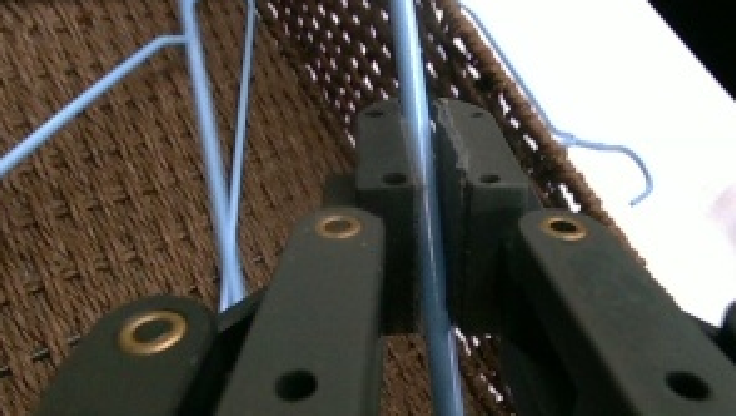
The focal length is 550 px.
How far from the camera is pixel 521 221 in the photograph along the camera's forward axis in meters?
0.08

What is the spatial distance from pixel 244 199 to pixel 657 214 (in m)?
0.34

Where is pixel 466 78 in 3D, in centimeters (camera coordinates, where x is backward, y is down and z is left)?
(-23.0, -5.5, -4.2)

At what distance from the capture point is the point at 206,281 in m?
0.24

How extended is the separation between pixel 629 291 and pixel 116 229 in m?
0.22

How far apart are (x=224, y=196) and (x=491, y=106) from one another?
0.13 m

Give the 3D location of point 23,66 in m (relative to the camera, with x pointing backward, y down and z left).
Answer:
(-0.258, -0.066, 0.161)

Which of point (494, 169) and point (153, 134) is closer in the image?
point (494, 169)

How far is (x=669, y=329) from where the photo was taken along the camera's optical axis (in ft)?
0.19

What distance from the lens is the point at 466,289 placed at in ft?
0.29

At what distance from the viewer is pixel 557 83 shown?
466mm

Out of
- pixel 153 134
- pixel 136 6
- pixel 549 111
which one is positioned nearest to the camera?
pixel 153 134

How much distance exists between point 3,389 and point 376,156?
0.18m

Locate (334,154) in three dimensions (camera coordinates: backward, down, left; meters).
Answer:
(-0.313, -0.031, 0.019)

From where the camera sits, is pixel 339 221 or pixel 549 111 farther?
pixel 549 111

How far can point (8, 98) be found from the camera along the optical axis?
0.812 feet

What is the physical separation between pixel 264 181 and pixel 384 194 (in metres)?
0.20

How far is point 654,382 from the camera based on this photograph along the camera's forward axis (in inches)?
2.05

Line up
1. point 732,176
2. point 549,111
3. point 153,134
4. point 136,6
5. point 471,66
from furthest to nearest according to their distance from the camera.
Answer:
point 732,176
point 549,111
point 136,6
point 153,134
point 471,66

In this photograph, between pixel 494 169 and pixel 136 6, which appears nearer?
pixel 494 169

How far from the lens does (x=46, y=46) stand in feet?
0.88

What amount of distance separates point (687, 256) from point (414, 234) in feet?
1.37

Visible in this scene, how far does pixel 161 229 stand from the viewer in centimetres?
24.8
